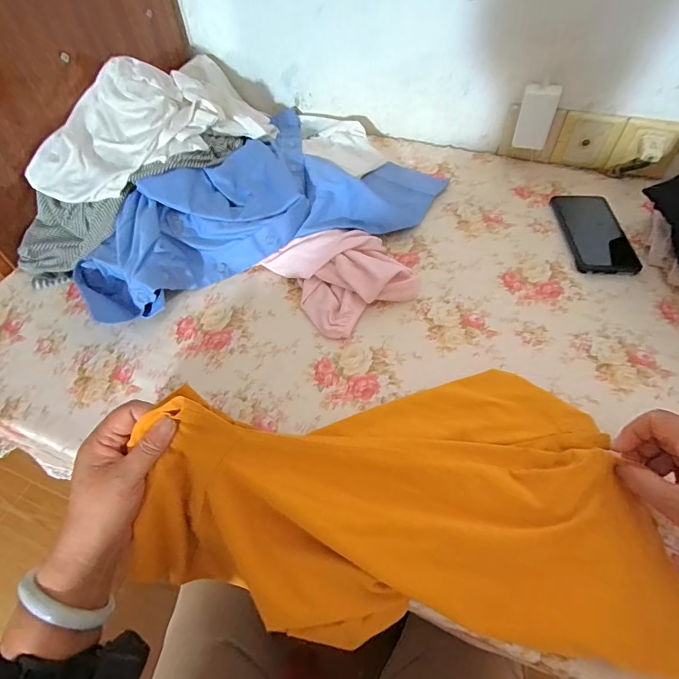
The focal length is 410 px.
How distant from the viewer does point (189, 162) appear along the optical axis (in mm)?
591

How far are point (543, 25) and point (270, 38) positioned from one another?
1.442 ft

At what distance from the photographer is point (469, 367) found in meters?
0.456

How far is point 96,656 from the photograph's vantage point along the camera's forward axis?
319 millimetres

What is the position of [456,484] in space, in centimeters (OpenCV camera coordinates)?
(10.0, 12.4, 35.0)

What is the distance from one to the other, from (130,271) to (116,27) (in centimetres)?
42.2

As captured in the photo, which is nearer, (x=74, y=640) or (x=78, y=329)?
(x=74, y=640)

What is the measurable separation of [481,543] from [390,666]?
318 millimetres

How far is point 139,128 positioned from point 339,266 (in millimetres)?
363

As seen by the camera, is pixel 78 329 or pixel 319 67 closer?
pixel 78 329

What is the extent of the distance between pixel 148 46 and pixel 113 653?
83.5 cm

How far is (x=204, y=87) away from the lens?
2.298ft

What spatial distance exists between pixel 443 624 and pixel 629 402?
0.290 meters

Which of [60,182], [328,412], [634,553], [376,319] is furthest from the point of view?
[60,182]

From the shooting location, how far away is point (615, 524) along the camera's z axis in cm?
32.8

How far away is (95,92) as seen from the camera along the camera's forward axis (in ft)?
1.935

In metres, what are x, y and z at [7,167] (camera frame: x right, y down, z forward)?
(-0.489, -0.253, 0.603)

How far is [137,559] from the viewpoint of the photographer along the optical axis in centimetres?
36.9

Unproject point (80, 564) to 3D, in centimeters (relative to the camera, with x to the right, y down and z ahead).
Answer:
(-20.1, 17.5, 31.8)

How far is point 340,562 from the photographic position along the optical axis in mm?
326

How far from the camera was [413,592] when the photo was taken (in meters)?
0.316

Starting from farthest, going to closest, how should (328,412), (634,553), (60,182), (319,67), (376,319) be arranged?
1. (319,67)
2. (60,182)
3. (376,319)
4. (328,412)
5. (634,553)
